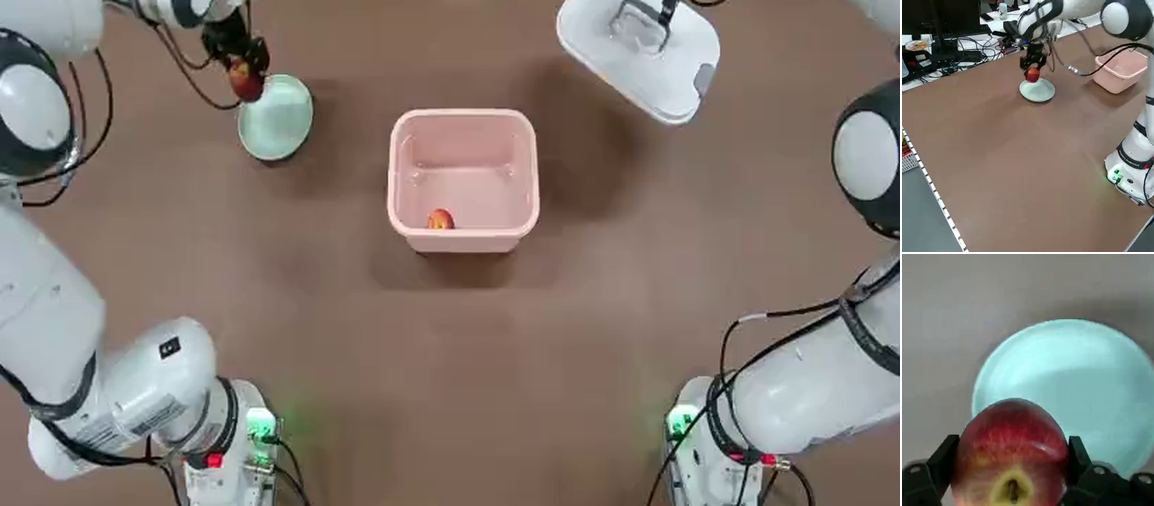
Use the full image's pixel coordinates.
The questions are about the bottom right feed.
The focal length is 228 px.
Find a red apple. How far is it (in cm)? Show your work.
Position in the image: (1011, 456)
Edges: (957, 452), (1068, 452)
Size in the image = 1068 − 957 = 111 px
Actual size ≈ 6.1 cm
Distance = focal length × actual size / size in the image = 228 × 6.1 / 111 = 12.5 cm
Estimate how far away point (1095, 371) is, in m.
0.244
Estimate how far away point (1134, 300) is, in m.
0.233
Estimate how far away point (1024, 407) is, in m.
0.135
